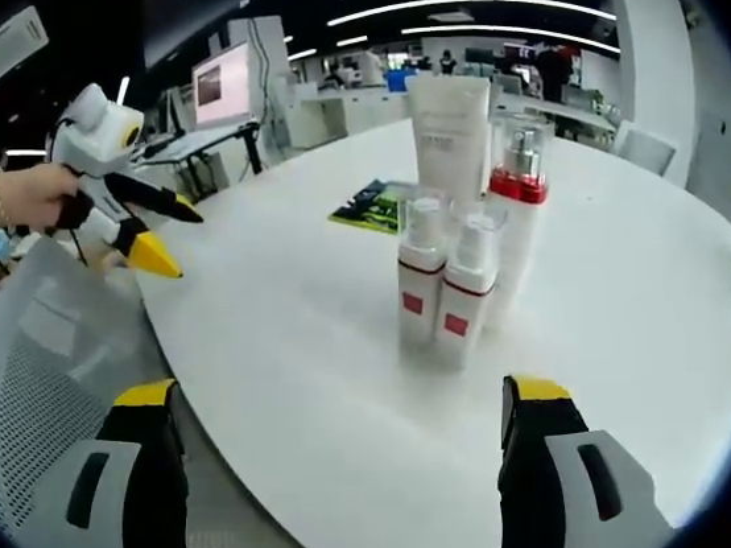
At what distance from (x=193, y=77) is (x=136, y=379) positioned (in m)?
0.985

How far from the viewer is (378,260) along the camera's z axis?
31.2 centimetres

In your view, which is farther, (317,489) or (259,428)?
(259,428)

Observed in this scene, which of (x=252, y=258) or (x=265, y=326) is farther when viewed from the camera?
(x=252, y=258)

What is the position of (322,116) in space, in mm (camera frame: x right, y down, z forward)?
(-531, -2058, 3229)

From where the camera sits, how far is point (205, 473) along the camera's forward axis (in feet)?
0.477

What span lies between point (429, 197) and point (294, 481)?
19.6 cm

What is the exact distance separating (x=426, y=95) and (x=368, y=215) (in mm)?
240

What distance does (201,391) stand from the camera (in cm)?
19.5

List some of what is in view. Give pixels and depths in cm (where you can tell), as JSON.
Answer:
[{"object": "grey mesh chair", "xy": [49, 378]}, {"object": "red band", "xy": [521, 185]}, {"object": "tall white tube", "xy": [446, 128], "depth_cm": 16.2}]

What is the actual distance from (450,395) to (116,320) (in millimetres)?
414

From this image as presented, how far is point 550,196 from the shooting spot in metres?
0.398

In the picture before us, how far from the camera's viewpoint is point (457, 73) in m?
3.780

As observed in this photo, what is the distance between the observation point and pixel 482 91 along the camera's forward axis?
0.136m

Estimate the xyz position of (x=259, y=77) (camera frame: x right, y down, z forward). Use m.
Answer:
(-0.277, -0.533, 0.580)

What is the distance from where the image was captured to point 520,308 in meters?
0.233

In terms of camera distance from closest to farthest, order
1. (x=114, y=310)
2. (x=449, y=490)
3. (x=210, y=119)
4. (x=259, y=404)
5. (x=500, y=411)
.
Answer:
(x=449, y=490) < (x=500, y=411) < (x=259, y=404) < (x=114, y=310) < (x=210, y=119)

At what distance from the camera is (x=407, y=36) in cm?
365.3
